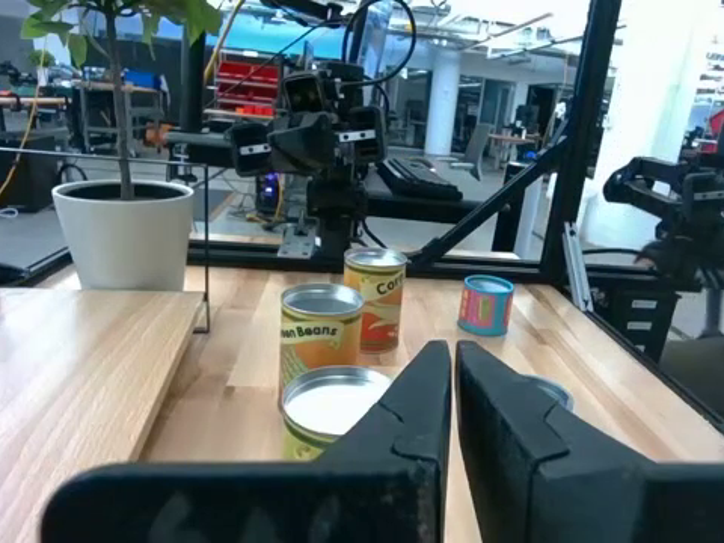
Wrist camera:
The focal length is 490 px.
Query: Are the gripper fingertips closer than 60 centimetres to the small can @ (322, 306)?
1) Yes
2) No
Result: 1
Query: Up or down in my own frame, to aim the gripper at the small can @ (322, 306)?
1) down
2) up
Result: 1
